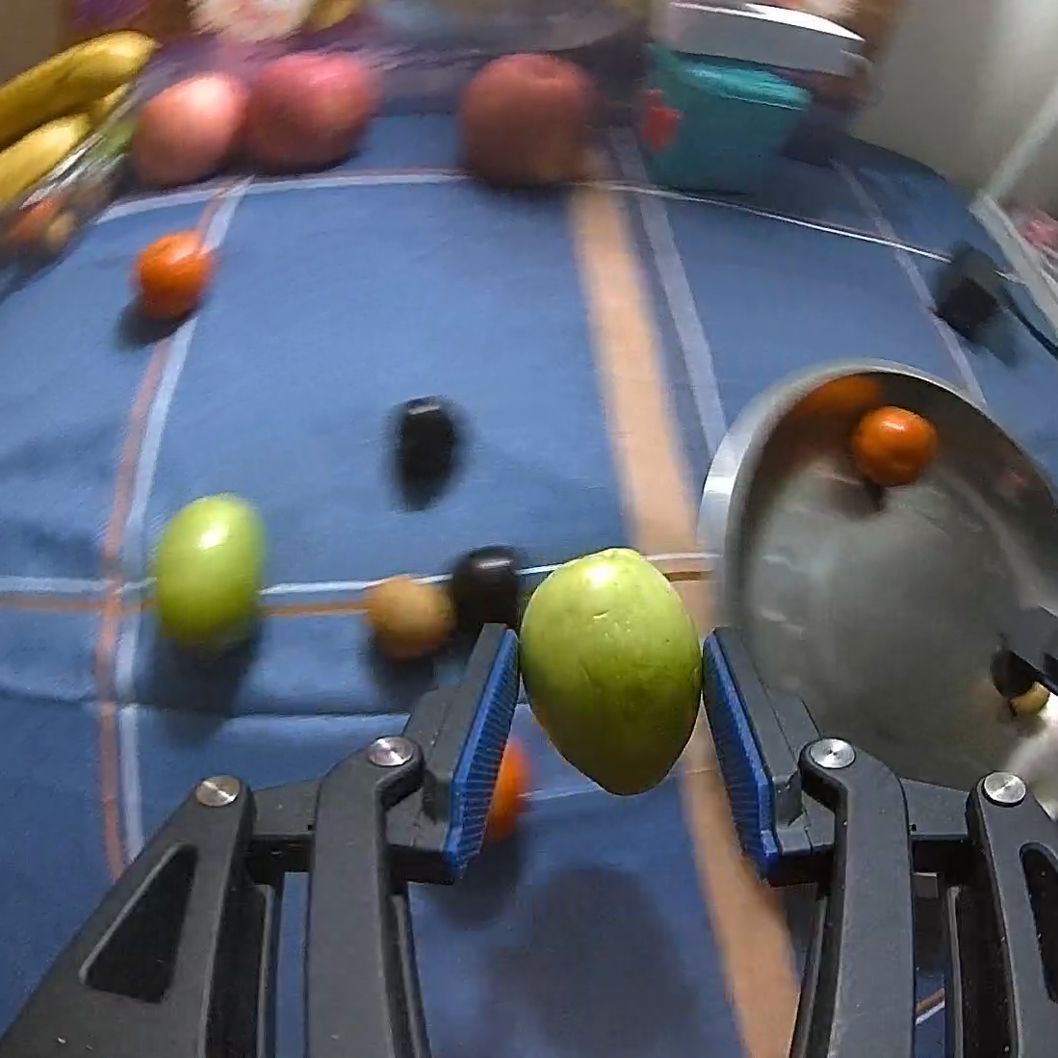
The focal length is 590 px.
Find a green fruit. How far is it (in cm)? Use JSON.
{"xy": [606, 638], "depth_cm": 10.5}
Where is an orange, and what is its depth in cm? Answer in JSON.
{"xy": [890, 443], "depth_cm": 23.8}
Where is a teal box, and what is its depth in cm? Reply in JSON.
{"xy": [713, 121], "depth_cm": 29.1}
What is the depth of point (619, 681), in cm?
10.3
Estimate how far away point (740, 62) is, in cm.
27.5
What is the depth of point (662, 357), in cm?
26.0
